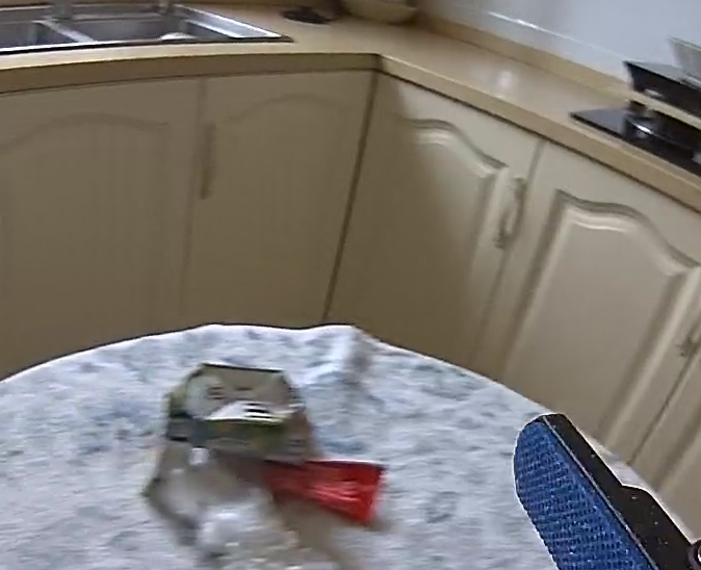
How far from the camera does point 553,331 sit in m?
1.324

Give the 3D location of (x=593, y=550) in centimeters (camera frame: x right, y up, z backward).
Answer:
(4.0, -4.3, -9.5)

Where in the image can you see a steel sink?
[53, 32]

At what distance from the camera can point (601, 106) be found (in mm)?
1385

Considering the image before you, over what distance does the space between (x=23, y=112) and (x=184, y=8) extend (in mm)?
601

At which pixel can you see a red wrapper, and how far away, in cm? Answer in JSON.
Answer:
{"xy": [332, 486], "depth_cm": 40.4}

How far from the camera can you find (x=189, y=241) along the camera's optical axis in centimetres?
131.5

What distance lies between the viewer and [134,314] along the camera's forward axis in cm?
131.0

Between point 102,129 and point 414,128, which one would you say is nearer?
point 102,129

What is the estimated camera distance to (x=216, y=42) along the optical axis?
1.215 m

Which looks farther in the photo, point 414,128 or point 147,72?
point 414,128

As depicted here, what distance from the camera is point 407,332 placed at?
1.618 metres

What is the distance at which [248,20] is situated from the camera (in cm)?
147.5

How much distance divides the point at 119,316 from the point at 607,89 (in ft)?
4.155

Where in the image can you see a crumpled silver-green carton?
(239, 410)

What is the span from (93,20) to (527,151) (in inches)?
36.04

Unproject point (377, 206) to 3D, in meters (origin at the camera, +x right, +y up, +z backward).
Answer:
(0.065, 0.186, -1.579)

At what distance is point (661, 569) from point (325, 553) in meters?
0.319

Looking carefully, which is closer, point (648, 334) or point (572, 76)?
point (648, 334)

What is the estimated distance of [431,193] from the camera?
145.5 centimetres
